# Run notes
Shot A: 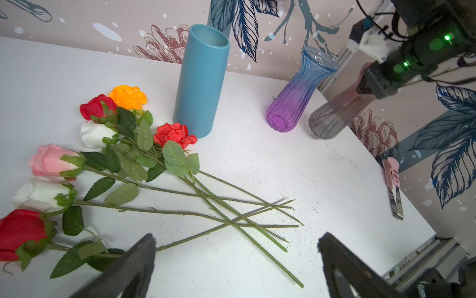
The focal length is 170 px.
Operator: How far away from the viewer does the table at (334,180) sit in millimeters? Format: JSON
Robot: {"estimate_mm": 506}
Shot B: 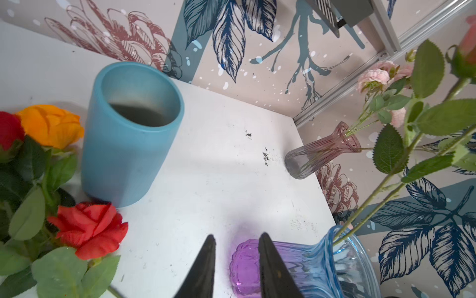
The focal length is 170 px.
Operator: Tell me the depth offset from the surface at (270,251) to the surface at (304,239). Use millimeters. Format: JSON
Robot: {"estimate_mm": 418}
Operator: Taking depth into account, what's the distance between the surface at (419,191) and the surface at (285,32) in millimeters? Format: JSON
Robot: {"estimate_mm": 599}
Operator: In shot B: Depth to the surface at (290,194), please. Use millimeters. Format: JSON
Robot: {"estimate_mm": 553}
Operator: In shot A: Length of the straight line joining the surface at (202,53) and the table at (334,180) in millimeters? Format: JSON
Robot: {"estimate_mm": 486}
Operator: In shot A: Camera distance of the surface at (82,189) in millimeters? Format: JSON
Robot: {"estimate_mm": 282}
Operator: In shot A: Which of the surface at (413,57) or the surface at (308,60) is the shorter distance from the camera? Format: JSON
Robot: {"estimate": "surface at (413,57)"}
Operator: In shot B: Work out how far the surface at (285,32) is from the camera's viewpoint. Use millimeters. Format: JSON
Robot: {"estimate_mm": 473}
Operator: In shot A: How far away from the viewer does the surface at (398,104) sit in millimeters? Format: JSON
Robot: {"estimate_mm": 629}
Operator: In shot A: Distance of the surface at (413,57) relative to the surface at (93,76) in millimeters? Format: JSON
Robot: {"estimate_mm": 679}
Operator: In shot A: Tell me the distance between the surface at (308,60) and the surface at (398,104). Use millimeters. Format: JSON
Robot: {"estimate_mm": 494}
